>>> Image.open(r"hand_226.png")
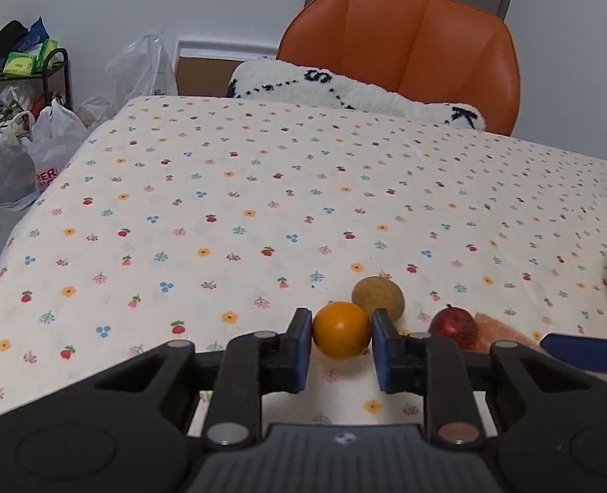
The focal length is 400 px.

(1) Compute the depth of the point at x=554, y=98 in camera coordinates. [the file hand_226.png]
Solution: 45.2 inches
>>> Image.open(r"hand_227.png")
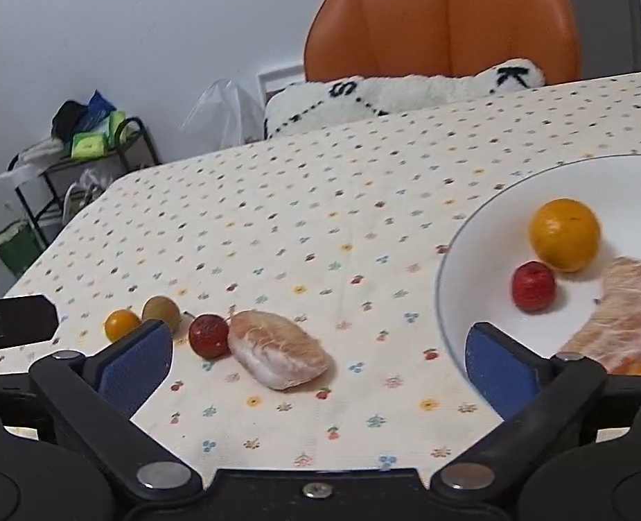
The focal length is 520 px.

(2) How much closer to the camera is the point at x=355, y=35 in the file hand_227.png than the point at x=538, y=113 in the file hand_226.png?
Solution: 17.1 inches
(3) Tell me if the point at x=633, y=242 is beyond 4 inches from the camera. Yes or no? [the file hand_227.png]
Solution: Yes
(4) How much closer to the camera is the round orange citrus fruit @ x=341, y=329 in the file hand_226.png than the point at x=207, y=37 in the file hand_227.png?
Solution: 59.6 inches
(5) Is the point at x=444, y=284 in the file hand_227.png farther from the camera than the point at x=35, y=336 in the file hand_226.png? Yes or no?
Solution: Yes
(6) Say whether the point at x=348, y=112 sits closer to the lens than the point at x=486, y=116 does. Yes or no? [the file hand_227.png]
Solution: No
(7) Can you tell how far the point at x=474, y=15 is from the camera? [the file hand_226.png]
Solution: 24.9 inches
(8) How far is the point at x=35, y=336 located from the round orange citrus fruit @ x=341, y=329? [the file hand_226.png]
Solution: 5.7 inches
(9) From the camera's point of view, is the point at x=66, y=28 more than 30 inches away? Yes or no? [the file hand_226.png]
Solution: Yes
